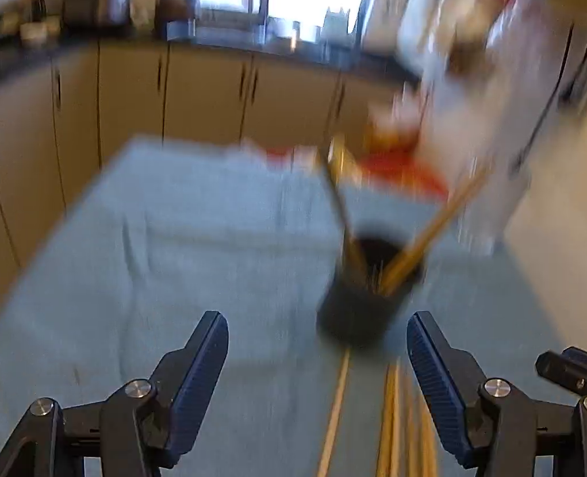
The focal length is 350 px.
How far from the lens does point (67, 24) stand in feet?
3.68

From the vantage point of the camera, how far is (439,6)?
1036 millimetres

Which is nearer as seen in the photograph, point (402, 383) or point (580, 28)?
point (402, 383)

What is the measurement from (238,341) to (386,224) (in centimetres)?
32.1

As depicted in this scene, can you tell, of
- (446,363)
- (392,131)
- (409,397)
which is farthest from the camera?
(392,131)

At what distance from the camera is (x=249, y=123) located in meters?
1.47

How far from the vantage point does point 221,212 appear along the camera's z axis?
0.48 meters

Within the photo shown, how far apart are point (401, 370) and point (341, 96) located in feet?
4.22

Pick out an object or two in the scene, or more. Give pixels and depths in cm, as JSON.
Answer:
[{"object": "dark round utensil holder", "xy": [359, 296], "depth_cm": 29.6}, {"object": "red basket", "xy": [401, 170], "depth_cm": 101.7}, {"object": "blue-grey cloth", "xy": [183, 257], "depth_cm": 39.6}]

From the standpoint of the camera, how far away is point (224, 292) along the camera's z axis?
371 mm

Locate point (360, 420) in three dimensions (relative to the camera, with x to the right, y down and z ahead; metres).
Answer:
(0.057, 0.163, 0.281)

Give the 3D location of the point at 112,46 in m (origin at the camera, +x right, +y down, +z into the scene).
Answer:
(-0.800, -0.814, 1.222)

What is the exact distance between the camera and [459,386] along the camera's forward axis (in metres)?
0.08

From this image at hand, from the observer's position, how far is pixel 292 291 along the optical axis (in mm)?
394

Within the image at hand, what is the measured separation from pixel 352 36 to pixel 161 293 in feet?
6.05

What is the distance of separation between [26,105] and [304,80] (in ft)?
3.54

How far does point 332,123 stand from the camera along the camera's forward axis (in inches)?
57.47

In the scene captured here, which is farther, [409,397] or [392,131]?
[392,131]
